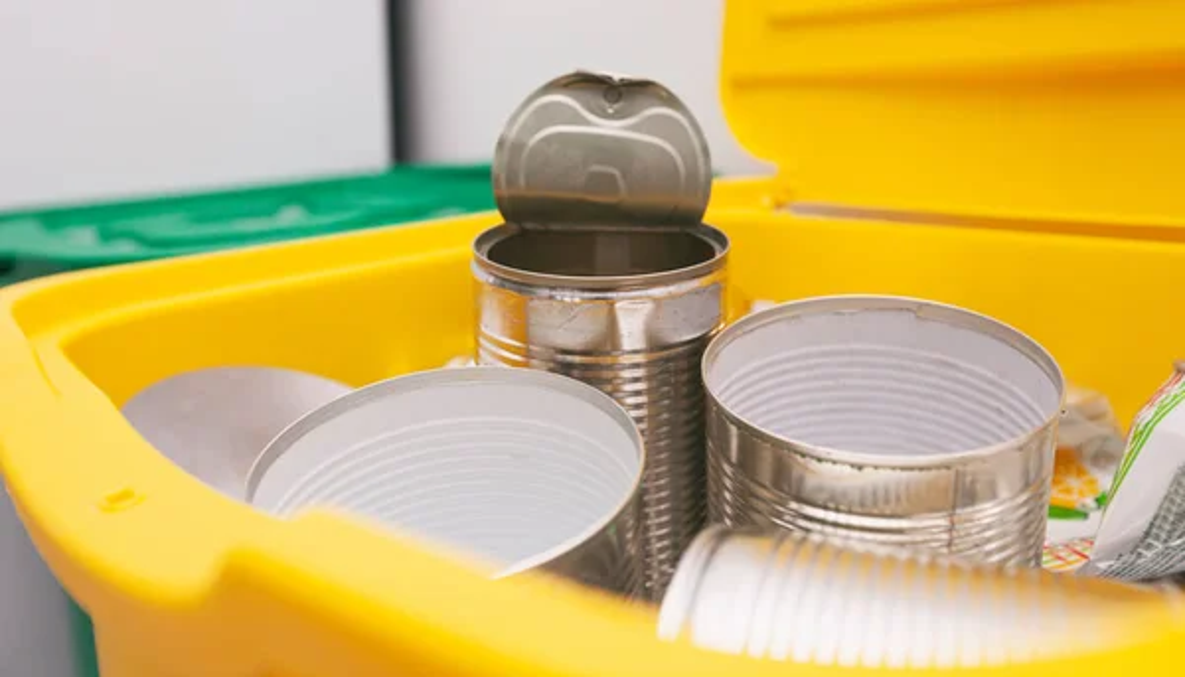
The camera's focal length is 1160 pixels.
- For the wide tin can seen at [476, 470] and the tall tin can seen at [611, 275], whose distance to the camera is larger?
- the tall tin can
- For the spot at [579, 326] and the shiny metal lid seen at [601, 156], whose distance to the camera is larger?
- the shiny metal lid seen at [601, 156]
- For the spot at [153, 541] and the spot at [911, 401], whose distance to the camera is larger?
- the spot at [911, 401]
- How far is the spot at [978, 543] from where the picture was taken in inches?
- 10.0in
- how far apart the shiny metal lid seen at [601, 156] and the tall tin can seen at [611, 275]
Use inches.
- 1.5in
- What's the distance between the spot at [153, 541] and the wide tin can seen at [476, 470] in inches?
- 4.2in
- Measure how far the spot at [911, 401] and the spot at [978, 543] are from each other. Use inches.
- 3.6in
